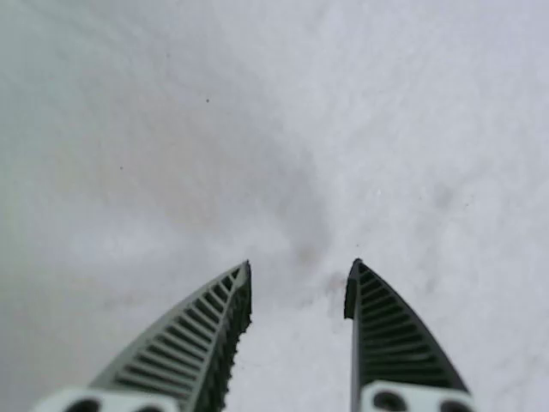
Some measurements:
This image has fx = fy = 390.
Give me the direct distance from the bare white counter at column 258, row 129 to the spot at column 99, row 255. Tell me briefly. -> They're about 7.0 centimetres apart.
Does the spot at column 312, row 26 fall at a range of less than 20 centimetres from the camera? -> Yep.
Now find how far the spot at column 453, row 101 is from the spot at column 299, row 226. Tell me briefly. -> Close to 6.4 centimetres.
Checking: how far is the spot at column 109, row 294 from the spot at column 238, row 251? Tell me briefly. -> approx 4.9 centimetres
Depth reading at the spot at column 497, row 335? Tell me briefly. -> Somewhere near 14.1 centimetres.
